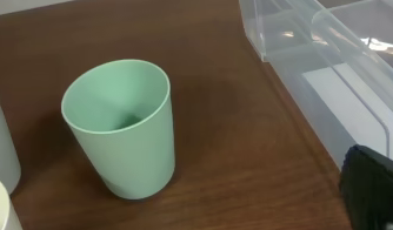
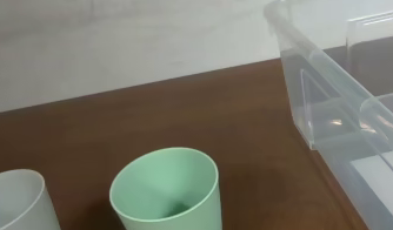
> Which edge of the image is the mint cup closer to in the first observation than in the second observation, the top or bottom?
Top.
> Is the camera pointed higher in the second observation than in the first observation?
Yes.
